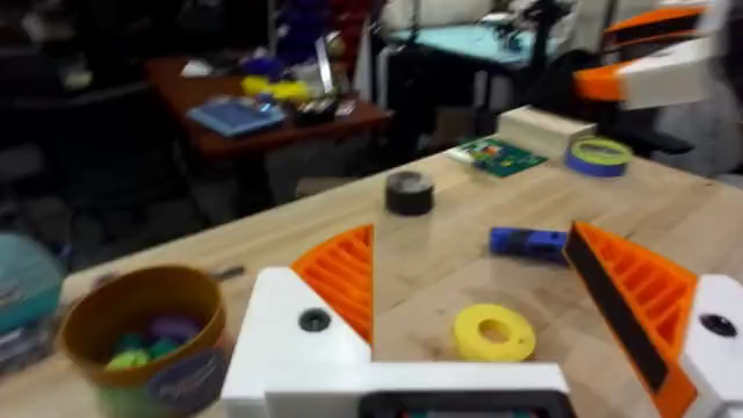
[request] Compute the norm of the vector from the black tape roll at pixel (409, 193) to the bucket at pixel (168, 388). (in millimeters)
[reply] roughly 454 millimeters
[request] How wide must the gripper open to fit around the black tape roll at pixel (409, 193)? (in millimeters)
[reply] roughly 79 millimeters
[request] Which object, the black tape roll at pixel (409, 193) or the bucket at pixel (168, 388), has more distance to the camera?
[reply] the black tape roll
